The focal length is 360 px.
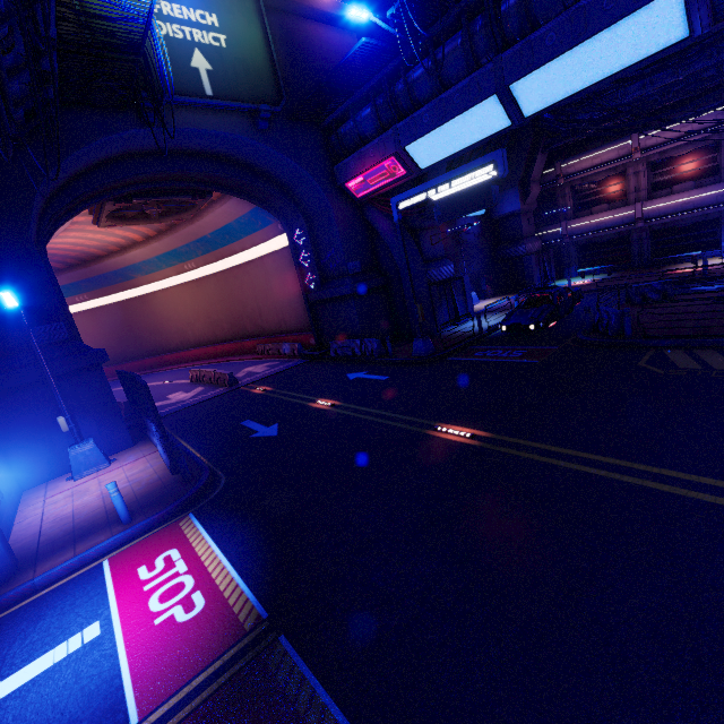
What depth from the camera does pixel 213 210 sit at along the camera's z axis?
81.9ft

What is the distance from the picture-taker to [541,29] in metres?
11.3

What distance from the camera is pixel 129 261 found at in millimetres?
33500

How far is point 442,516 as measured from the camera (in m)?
6.63

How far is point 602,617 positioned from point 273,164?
21486mm

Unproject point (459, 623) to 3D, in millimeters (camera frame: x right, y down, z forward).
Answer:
(1254, 3357, 4641)

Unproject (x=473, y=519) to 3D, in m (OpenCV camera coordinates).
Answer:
(1.96, 2.78, 6.37)

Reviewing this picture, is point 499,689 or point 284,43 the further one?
point 284,43

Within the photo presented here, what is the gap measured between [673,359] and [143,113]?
19331 millimetres

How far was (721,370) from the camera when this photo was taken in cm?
952

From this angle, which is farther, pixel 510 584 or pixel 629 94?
pixel 629 94

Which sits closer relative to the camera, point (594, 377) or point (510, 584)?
point (510, 584)

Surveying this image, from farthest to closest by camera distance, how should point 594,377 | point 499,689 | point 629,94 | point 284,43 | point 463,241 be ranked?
point 463,241, point 629,94, point 284,43, point 594,377, point 499,689

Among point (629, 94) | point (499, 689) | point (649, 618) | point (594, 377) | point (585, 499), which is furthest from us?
point (629, 94)

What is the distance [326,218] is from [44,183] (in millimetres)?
12393

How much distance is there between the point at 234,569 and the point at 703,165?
114ft

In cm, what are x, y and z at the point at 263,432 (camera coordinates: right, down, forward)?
(-354, 253, 1293)

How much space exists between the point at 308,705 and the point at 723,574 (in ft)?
17.3

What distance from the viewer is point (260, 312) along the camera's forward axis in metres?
30.8

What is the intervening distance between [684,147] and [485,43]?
2101cm

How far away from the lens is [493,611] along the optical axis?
15.4ft

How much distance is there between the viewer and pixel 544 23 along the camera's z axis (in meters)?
11.6

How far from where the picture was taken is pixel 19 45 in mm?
9633
